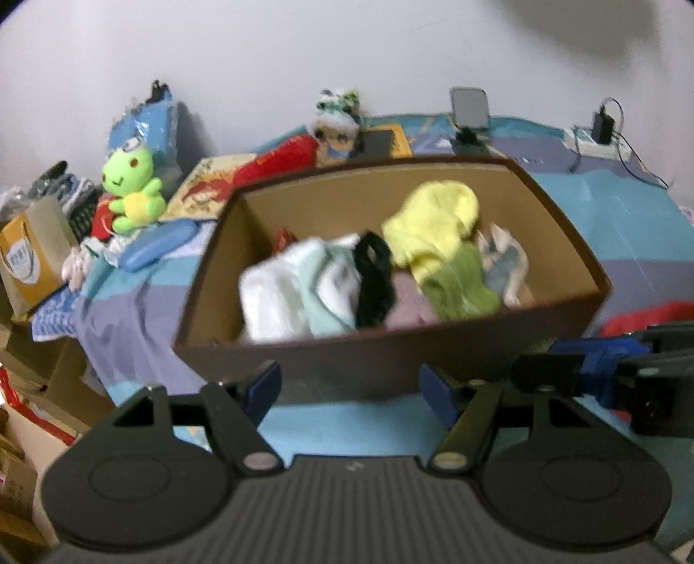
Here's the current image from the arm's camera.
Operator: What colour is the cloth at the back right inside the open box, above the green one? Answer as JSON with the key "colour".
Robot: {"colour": "yellow"}
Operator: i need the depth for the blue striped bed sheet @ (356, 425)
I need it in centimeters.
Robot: 25.4 centimeters
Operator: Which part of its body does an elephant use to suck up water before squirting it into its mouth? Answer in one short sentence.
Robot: An elephant uses its trunk to suck up water.
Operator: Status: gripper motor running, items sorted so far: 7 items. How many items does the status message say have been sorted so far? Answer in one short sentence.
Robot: The status message says 7 items have been sorted so far.
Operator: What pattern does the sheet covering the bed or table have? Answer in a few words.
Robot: Wide stripes
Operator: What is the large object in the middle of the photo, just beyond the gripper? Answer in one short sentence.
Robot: It is an open box with cloth items inside.
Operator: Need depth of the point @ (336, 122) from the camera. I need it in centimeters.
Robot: 56.8 centimeters
